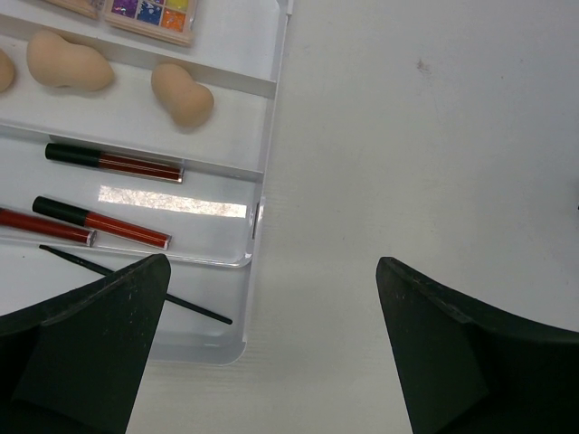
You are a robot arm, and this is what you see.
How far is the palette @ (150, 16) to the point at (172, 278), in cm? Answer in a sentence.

As the crow flies, the palette @ (150, 16) to the point at (172, 278) is 21.7 centimeters.

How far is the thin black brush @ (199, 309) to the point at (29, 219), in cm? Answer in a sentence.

As the crow flies, the thin black brush @ (199, 309) to the point at (29, 219) is 14.6 centimeters.

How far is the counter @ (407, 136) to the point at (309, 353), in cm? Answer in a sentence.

As the crow flies, the counter @ (407, 136) to the point at (309, 353) is 24.0 centimeters.

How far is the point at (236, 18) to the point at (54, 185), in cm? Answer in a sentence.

As the crow flies, the point at (236, 18) to the point at (54, 185) is 21.6 centimeters.

